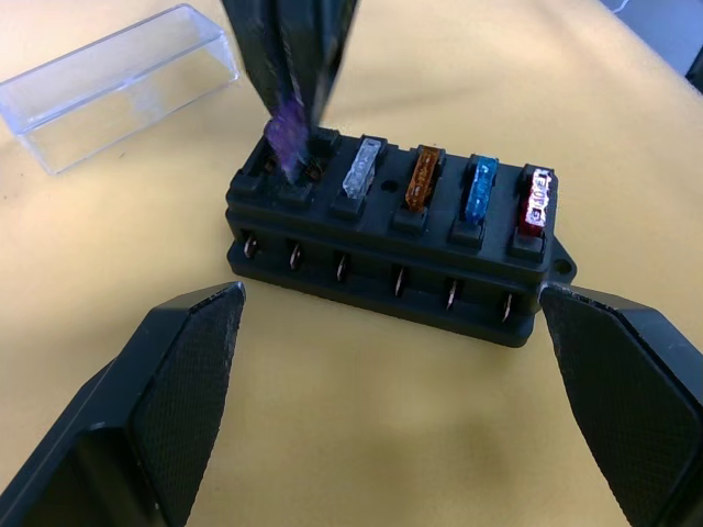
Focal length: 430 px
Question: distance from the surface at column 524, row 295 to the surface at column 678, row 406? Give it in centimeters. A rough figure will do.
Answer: 6 cm

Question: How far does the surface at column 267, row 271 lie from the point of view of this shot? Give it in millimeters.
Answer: 139 mm

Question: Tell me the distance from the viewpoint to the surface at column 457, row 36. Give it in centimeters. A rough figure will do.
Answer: 22 cm

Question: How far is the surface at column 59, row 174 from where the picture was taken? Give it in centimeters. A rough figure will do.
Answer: 17 cm

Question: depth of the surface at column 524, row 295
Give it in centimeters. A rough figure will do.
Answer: 12 cm

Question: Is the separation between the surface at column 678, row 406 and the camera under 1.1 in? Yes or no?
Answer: no

